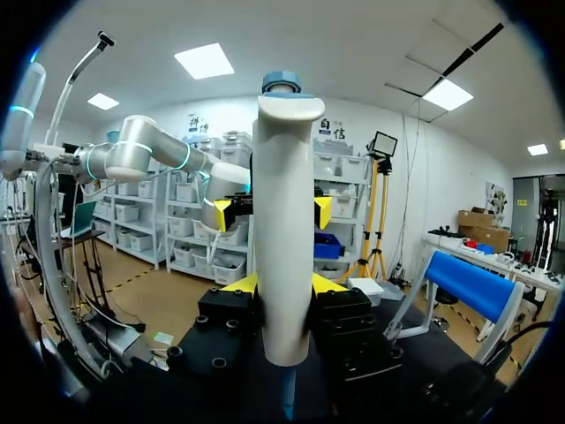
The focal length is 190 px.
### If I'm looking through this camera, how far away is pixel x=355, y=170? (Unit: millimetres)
1835

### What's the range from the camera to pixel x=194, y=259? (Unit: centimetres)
211.6

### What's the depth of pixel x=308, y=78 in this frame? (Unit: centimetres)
192.5

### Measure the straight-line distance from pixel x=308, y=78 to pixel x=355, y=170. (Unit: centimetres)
130.1

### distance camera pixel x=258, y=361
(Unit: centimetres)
30.1

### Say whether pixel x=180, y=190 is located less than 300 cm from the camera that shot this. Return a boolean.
True

